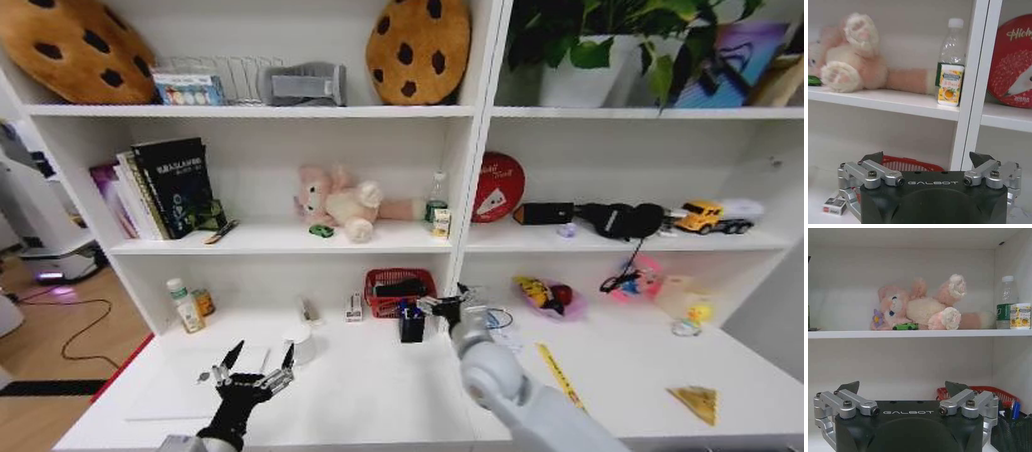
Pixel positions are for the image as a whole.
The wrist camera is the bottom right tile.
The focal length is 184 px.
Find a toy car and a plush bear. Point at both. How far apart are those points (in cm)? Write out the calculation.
Toy car: at (906, 326), depth ≈ 55.6 cm
Plush bear: at (923, 309), depth ≈ 60.2 cm
Gap in the image plane ≈ 8.2 cm
Depth gap = 60.2 − 55.6 = 4.6 cm
Total distance = √(gap in the image plane² + depth gap²) = √(8.2² + 4.6²) = 9.4 cm
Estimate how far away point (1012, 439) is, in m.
0.489
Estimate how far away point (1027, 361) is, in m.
0.577
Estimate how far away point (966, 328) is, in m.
0.680
